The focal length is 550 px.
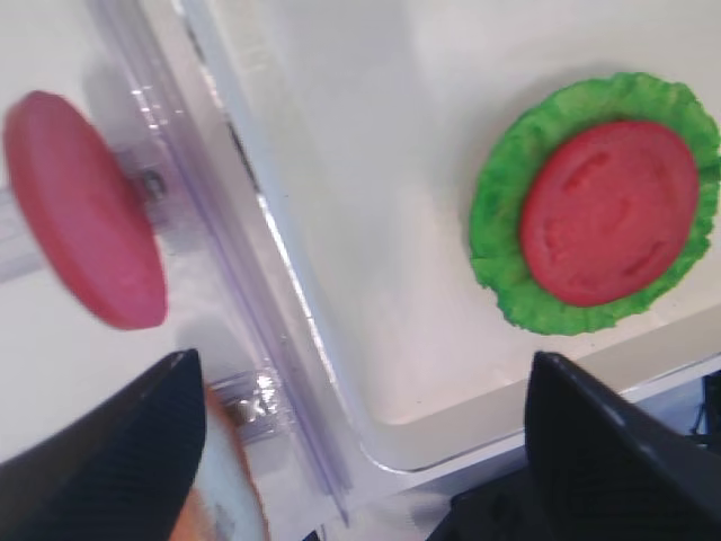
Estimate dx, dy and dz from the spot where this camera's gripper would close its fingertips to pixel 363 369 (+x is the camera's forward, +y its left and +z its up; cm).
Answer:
(15.7, 0.0, -3.4)

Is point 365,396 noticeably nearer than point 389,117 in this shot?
No

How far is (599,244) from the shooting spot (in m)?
0.24

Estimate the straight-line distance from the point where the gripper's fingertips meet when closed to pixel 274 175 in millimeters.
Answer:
134

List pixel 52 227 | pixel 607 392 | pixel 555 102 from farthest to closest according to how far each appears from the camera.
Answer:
pixel 555 102 > pixel 52 227 > pixel 607 392

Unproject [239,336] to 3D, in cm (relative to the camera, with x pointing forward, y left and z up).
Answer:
(25.9, 5.7, -4.3)

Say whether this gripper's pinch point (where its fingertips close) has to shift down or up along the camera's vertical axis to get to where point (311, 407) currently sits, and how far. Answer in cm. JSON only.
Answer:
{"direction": "down", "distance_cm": 5.3}

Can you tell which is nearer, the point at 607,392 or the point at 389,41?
the point at 607,392

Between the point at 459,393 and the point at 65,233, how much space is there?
0.21m

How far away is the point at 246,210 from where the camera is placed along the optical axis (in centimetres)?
23.9

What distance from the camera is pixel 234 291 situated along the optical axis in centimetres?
25.1

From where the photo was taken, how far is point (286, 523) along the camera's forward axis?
0.999 feet

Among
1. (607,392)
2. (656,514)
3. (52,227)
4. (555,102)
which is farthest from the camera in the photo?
(555,102)

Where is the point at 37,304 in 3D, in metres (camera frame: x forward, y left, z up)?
(0.237, 0.138, -0.025)

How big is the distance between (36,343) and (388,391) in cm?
16.5

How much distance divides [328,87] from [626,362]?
0.21 metres

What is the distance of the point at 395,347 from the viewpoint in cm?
27.8

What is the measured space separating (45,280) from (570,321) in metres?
0.24

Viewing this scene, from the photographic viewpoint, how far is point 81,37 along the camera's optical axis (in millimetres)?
205

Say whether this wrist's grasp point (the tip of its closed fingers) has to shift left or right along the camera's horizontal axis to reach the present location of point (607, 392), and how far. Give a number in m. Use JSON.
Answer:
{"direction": "right", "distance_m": 0.042}

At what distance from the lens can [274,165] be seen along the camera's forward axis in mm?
235

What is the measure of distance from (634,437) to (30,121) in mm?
160

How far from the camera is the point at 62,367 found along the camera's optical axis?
0.818 ft

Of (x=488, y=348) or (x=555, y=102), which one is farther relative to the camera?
(x=488, y=348)

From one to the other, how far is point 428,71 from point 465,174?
0.160ft

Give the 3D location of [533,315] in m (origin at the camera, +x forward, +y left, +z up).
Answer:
(0.258, -0.080, -0.032)

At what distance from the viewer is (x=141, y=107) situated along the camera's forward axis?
0.712ft
